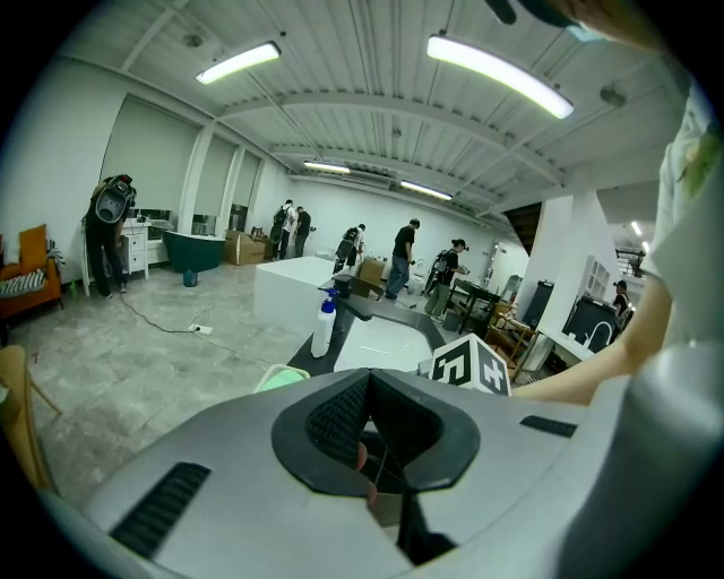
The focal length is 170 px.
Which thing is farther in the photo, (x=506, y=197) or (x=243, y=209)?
(x=243, y=209)

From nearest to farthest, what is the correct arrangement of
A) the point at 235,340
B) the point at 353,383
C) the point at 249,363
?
the point at 353,383
the point at 249,363
the point at 235,340

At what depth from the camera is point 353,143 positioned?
269.6 cm

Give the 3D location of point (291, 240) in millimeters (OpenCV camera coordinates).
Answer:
(-1768, -1144, 3844)

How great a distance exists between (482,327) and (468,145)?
2.948 metres

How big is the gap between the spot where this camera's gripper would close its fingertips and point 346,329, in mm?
468

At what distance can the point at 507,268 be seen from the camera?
3899 millimetres

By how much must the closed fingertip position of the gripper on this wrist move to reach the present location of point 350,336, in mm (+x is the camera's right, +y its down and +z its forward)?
(-56, 106, 435)

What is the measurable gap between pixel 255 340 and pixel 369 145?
3605mm

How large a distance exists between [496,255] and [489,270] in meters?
0.472

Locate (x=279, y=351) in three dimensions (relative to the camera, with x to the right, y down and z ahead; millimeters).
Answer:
(-723, 542, 1320)

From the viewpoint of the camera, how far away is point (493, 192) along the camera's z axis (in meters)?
2.795

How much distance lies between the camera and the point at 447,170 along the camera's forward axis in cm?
273.1

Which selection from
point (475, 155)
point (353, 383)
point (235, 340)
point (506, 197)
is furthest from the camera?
point (506, 197)

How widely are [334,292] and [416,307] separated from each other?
334.5 centimetres

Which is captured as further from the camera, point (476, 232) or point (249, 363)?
point (476, 232)

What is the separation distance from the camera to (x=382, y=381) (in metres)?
0.091

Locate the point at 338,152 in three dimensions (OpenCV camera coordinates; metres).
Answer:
(-0.553, -2.894, 3.052)

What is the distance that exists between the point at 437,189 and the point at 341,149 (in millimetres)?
2234

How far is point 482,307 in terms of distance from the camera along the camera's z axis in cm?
281.5

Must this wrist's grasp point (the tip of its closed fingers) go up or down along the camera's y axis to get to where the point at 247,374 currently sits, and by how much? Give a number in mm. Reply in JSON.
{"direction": "down", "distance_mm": 555}

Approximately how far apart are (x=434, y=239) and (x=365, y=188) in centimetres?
220.4

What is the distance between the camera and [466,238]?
4065 millimetres

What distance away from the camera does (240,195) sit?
323.2 cm

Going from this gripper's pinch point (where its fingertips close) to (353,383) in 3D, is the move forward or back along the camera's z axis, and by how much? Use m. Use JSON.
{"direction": "back", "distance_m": 0.022}

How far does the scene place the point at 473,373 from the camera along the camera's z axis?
4.92 inches
